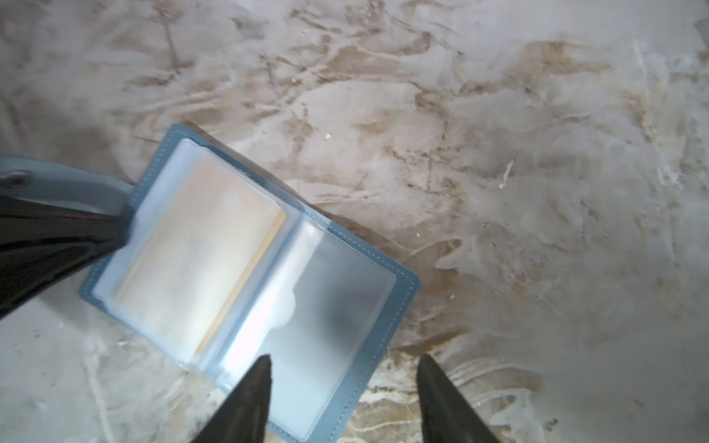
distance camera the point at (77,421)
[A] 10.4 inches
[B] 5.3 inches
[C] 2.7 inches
[B]

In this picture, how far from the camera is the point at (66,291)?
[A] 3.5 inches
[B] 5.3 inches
[B]

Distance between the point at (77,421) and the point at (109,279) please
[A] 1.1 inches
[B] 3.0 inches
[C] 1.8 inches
[B]

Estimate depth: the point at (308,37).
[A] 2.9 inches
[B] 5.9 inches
[B]

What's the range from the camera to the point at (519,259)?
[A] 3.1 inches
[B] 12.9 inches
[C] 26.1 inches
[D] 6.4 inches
[D]

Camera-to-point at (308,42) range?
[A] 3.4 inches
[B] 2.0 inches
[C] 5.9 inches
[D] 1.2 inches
[C]

